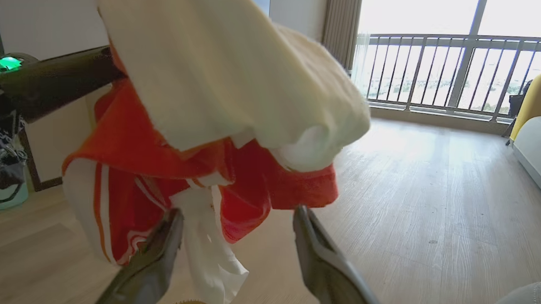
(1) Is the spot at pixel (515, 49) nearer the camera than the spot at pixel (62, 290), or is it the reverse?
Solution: the spot at pixel (62, 290)
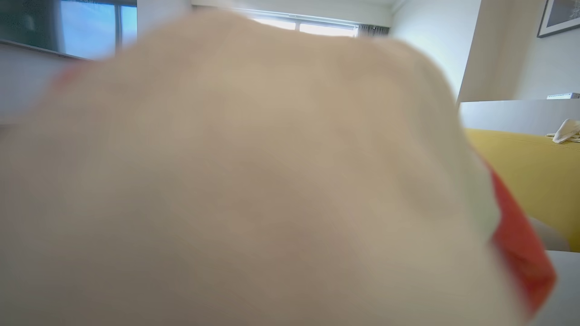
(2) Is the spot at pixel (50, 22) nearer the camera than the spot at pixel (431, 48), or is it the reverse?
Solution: the spot at pixel (50, 22)
